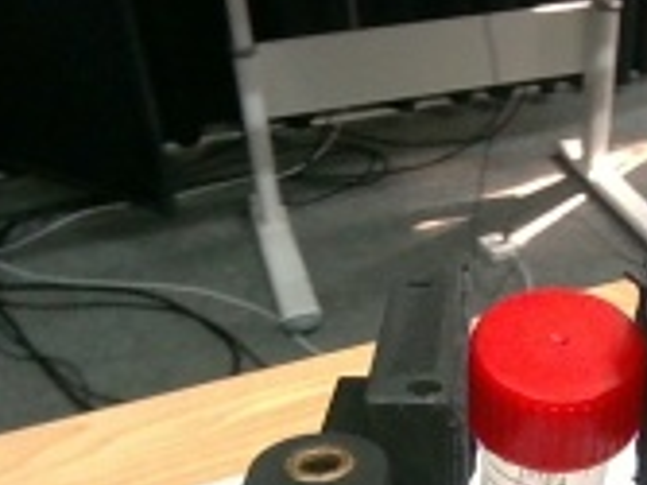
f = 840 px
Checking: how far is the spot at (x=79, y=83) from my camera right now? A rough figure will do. Estimated at 1.7 m.
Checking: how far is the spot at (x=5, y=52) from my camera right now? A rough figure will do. Estimated at 1.8 m.
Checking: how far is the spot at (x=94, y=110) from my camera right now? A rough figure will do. Estimated at 1.7 m.
